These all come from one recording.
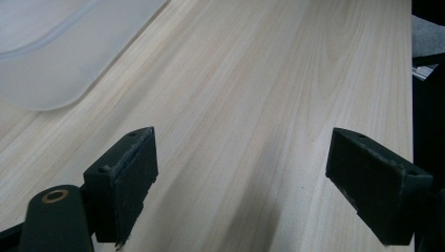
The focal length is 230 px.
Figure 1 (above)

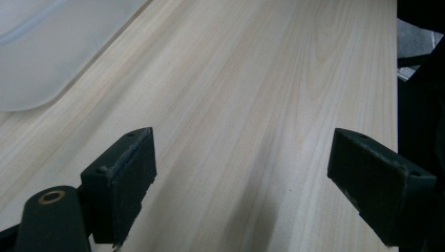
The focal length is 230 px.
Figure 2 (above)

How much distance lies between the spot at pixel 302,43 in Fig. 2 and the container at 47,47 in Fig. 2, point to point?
17.8 centimetres
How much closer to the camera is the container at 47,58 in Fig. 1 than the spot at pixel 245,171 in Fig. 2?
3.3 centimetres
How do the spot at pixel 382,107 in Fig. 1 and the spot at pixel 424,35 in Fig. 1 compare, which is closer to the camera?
the spot at pixel 382,107 in Fig. 1
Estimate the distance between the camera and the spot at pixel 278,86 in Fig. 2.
16.6 centimetres
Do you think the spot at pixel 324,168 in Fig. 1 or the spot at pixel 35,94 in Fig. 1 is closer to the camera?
the spot at pixel 35,94 in Fig. 1
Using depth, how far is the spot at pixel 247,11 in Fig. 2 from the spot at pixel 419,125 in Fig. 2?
24.5 centimetres
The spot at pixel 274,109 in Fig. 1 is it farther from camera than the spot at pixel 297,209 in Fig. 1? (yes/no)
yes
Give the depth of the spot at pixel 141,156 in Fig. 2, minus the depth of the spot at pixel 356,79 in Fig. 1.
-10.5 centimetres
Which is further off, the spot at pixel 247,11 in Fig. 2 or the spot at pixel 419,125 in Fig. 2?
the spot at pixel 419,125 in Fig. 2
